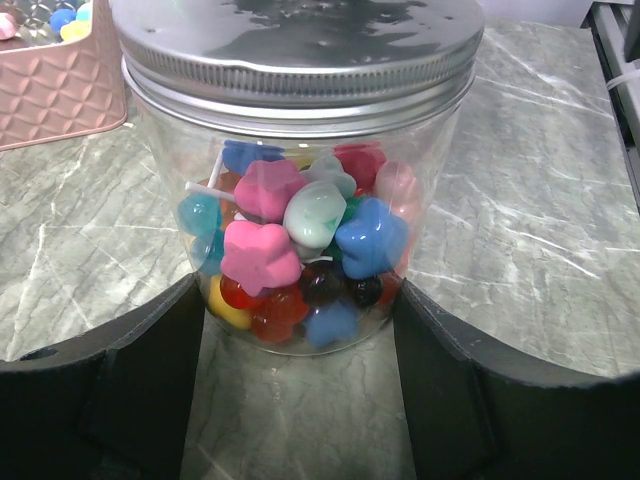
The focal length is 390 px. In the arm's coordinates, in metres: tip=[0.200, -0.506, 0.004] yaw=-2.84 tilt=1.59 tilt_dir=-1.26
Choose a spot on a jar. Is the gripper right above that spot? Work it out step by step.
Jar: pixel (300, 200)
Spot straight below the gripper: (303, 289)
Gap right in the image ≈ 0.002 m
Gap up in the image ≈ -0.018 m, after correcting for the viewing angle (in raw pixels, the point is above the landing spot)
Image right, in the arm's axes = (cos(yaw), sin(yaw)) = (cos(-2.84), sin(-2.84)) = (-0.955, -0.297)
Image up, in the arm's axes = (-sin(yaw), cos(yaw)) = (0.297, -0.955)
Move = gap right · image right + gap up · image up = 0.002 · (-0.955, -0.297) + (-0.018) · (0.297, -0.955) = (-0.007, 0.017) m
Target = tip + move = (0.200, -0.506) + (-0.007, 0.017) = (0.193, -0.489) m
Length of the move = √((-0.007)² + 0.017²) = 0.018 m
Lined up (within 0.02 m)? 0.018 < 0.02, so yes
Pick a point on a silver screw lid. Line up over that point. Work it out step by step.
Silver screw lid: pixel (300, 50)
Spot straight below the gripper: (303, 289)
Gap right in the image ≈ 0.002 m
Gap up in the image ≈ -0.014 m, after correcting for the viewing angle (in raw pixels, the point is above the landing spot)
Image right, in the arm's axes = (cos(yaw), sin(yaw)) = (cos(-2.84), sin(-2.84)) = (-0.955, -0.297)
Image up, in the arm's axes = (-sin(yaw), cos(yaw)) = (0.297, -0.955)
Move = gap right · image right + gap up · image up = 0.002 · (-0.955, -0.297) + (-0.014) · (0.297, -0.955) = (-0.006, 0.013) m
Target = tip + move = (0.200, -0.506) + (-0.006, 0.013) = (0.194, -0.493) m
Length of the move = √((-0.006)² + 0.013²) = 0.014 m
Lined up before moving (within 0.02 m)? 0.014 < 0.02, so yes
